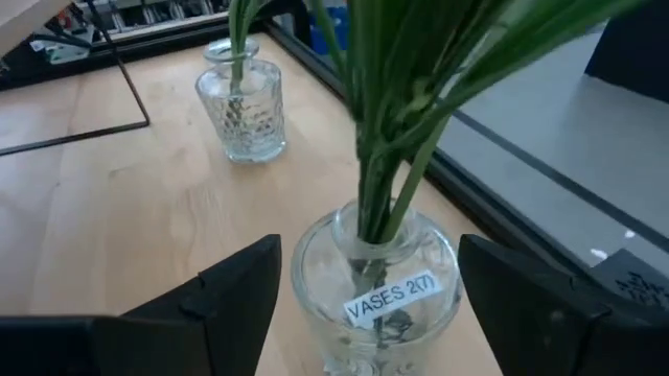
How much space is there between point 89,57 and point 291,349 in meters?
0.59

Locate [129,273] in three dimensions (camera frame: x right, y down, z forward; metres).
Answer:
(-0.149, 0.061, 0.242)

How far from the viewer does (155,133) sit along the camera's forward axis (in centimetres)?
38.5

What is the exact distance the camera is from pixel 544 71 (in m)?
2.27

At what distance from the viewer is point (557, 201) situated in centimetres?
139.5

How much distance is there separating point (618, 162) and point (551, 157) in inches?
10.97

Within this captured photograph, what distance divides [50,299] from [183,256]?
0.09 metres

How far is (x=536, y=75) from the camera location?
7.368ft

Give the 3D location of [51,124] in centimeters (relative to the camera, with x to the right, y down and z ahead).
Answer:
(-36.1, -8.2, 42.5)

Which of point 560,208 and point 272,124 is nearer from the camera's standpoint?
point 272,124

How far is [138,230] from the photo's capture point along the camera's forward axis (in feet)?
0.90

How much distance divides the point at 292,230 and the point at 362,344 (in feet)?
0.48

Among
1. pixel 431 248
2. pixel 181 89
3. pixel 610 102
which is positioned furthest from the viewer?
pixel 610 102

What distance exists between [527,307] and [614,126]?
2221mm

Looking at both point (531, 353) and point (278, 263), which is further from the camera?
point (278, 263)

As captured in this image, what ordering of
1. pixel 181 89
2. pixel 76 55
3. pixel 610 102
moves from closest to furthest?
pixel 181 89 < pixel 76 55 < pixel 610 102

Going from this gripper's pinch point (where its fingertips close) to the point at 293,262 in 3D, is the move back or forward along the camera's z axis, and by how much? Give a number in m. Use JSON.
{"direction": "forward", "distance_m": 0.029}

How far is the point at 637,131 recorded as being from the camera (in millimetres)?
1701

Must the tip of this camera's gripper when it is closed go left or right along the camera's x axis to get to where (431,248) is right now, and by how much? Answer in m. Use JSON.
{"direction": "right", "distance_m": 0.027}

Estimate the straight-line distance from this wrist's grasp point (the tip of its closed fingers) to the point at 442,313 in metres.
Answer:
0.04

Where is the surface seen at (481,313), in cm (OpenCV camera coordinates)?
(4.0, 3.4, 9.2)

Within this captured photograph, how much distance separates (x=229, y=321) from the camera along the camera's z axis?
2.67 inches

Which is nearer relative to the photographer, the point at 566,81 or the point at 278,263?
the point at 278,263

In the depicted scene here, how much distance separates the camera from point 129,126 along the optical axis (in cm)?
39.7

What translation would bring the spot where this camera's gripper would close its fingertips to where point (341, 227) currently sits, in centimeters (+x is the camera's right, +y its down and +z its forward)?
(-0.8, -0.4, 1.8)

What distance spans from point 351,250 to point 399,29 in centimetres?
7.6

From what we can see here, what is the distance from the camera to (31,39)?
1.710ft
